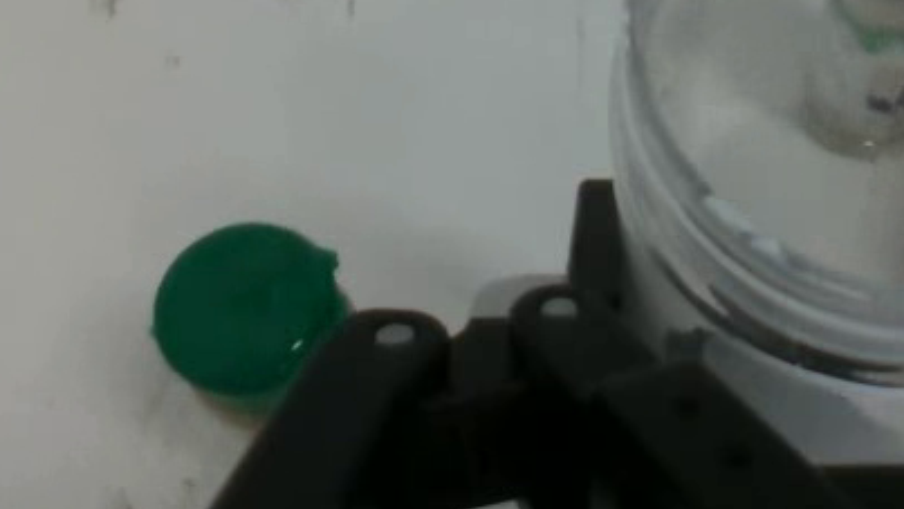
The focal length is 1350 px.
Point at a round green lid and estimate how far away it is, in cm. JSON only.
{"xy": [245, 310], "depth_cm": 27.4}
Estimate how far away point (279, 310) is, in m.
0.274
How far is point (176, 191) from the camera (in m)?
0.398
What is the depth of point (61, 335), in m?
0.376
